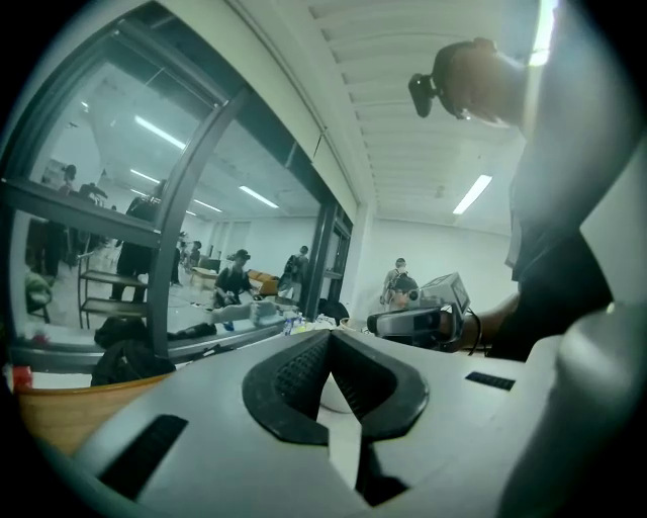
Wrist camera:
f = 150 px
Say the depth of pixel (441, 271). 300 centimeters
the depth at pixel (330, 135)? 148 centimeters
Which is closest to the camera between pixel (432, 321) and pixel (378, 125)? pixel (432, 321)
How long would a straight line from pixel (285, 153) to pixel (378, 125) be? 123 centimeters
Let me know the depth of pixel (280, 137). 106 centimeters
How much more distant than pixel (412, 298) is pixel (285, 153)? 104 centimeters
Tell me the distance between pixel (330, 135) and pixel (441, 271). 344 centimeters
